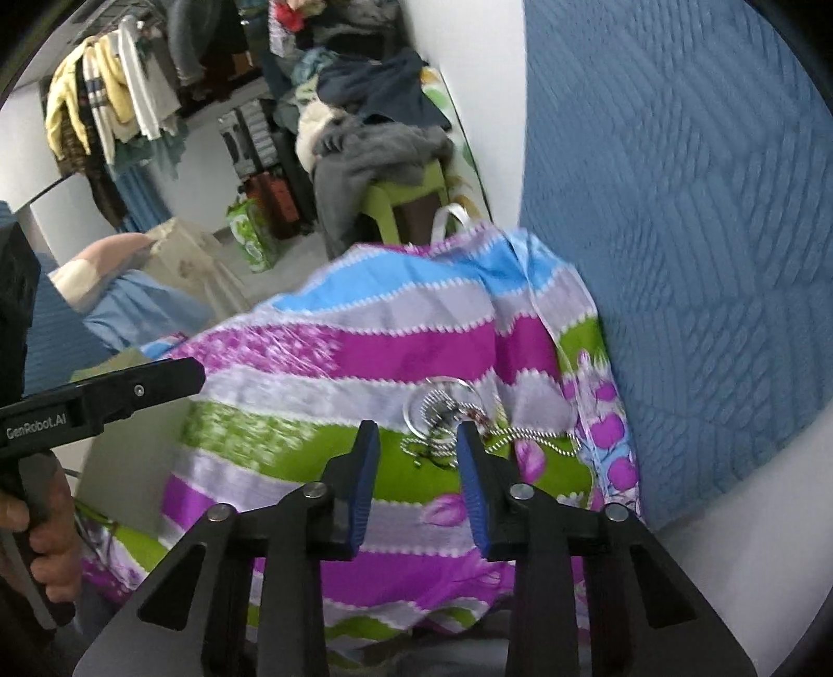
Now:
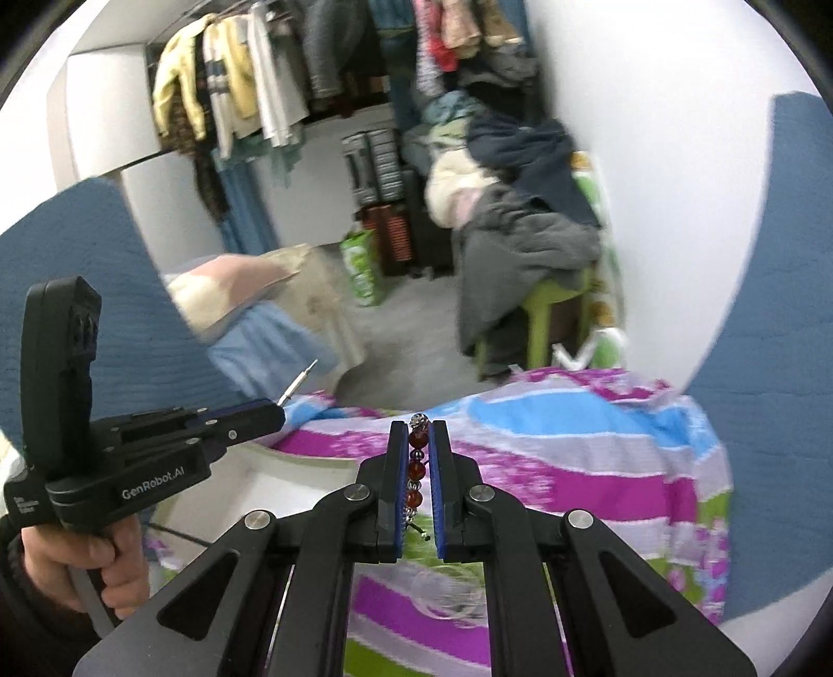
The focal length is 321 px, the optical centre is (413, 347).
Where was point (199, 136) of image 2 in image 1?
[88, 151]
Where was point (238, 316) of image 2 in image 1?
[107, 287]
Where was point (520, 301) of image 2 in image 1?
[357, 208]
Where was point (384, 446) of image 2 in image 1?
[196, 351]
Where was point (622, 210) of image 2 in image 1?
[466, 104]
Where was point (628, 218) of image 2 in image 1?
[470, 109]
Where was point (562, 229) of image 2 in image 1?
[391, 131]
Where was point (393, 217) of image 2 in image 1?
[274, 181]
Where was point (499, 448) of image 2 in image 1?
[285, 324]
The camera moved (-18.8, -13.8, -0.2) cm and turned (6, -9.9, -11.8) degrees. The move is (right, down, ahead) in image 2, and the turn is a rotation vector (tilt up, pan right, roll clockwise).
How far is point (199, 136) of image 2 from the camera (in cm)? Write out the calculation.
Match in image 1: (88, 151)
Lens distortion: too large to triangulate
Depth by eye: about 95.5 cm
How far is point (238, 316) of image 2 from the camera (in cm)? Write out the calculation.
Match in image 1: (107, 287)
Lens distortion: too large to triangulate
Depth by eye: about 55.3 cm
